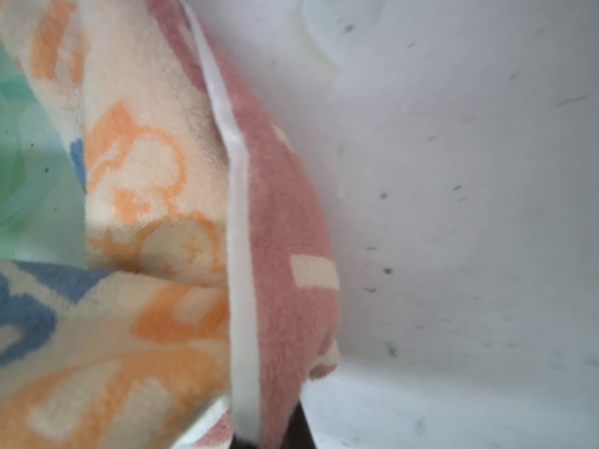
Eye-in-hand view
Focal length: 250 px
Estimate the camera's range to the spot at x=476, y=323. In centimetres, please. 10.3
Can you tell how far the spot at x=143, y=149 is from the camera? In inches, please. 3.4
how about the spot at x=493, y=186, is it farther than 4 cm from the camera yes
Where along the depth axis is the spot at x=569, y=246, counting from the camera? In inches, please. 3.9
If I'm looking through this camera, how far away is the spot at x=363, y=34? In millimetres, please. 111
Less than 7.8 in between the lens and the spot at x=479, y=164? yes
